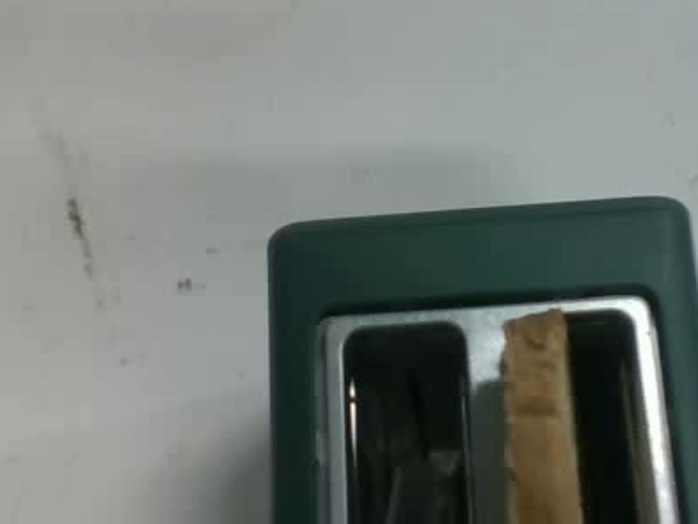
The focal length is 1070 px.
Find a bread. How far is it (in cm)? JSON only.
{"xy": [544, 476], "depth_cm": 24.0}
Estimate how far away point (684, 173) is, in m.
0.514
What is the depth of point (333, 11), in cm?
54.6
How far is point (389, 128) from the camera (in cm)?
52.2
